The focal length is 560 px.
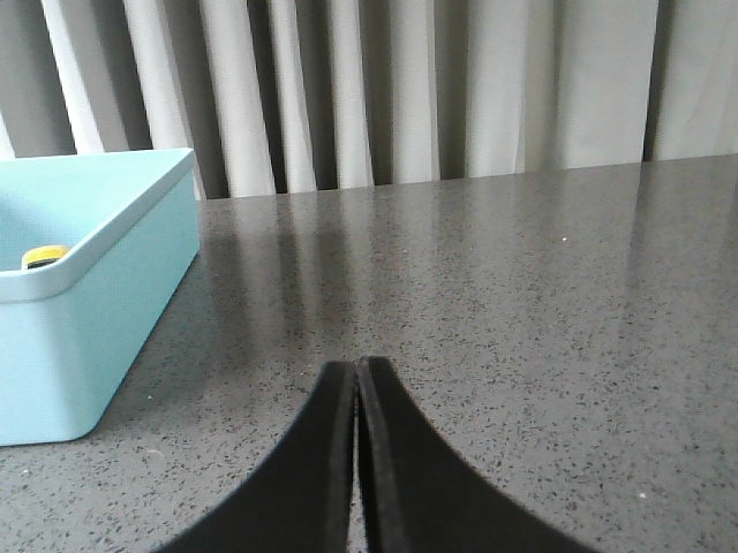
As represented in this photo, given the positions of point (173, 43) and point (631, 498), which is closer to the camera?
point (631, 498)

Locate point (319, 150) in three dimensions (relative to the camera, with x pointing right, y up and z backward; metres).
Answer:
(-0.068, 0.139, -0.778)

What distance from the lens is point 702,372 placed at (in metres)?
0.34

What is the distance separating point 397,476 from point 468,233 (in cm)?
51.7

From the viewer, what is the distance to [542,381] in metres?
0.34

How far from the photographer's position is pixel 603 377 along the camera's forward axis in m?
0.34

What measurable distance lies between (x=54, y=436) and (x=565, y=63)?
0.71 metres

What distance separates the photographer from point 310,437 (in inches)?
3.22

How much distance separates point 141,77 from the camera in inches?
28.18

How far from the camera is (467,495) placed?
6.8cm

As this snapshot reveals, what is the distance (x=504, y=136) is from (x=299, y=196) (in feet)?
0.97

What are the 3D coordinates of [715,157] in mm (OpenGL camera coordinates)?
(478, 130, -789)

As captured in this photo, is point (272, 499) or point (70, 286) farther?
point (70, 286)

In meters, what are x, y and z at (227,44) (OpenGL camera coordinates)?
(-0.176, 0.257, -0.707)

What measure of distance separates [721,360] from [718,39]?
58.7cm

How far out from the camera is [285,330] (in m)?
0.42

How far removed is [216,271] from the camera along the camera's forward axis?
53.3 cm

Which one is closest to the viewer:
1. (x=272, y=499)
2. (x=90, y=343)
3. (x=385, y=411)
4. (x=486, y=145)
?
(x=272, y=499)

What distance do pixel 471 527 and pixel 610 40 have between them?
803 millimetres

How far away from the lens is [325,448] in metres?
0.08

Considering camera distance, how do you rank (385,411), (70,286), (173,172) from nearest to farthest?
(385,411) → (70,286) → (173,172)

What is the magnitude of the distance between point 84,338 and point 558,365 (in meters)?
0.27

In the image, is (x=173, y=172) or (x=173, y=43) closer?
(x=173, y=172)
